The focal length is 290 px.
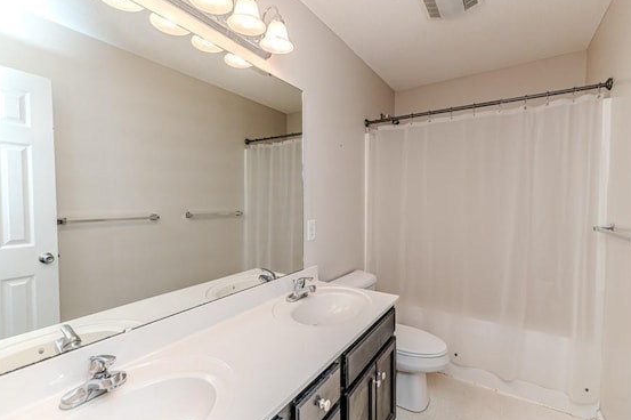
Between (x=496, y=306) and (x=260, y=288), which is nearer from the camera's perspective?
(x=260, y=288)

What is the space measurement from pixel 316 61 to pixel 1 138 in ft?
4.87

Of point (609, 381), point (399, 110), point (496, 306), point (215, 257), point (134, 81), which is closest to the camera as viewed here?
point (134, 81)

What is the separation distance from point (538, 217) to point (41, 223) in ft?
7.89

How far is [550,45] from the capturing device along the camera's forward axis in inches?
79.1

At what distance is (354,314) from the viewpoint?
1.38 metres

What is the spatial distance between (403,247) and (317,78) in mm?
1388

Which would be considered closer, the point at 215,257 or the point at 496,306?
the point at 215,257

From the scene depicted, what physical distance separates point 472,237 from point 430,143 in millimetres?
752

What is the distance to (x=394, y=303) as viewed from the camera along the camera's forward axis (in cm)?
144

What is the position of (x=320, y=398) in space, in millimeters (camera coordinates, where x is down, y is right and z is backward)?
(591, 15, -901)

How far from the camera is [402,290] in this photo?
90.5 inches

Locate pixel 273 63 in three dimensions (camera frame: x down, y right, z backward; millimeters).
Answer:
(-737, -211, -1452)

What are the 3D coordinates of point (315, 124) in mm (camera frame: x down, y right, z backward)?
(-513, 1, -1741)

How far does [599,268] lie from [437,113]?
1.35 metres

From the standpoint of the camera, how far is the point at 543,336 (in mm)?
1847

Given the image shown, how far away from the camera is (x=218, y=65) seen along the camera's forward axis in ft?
4.09

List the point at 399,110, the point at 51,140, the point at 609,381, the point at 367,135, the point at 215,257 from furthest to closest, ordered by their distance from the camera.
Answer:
the point at 399,110
the point at 367,135
the point at 609,381
the point at 215,257
the point at 51,140

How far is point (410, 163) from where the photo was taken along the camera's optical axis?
7.36 ft

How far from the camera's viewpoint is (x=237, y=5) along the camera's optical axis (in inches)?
45.1

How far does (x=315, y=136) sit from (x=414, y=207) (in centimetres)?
100

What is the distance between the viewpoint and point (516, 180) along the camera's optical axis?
189 cm

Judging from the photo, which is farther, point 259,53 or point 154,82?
point 259,53
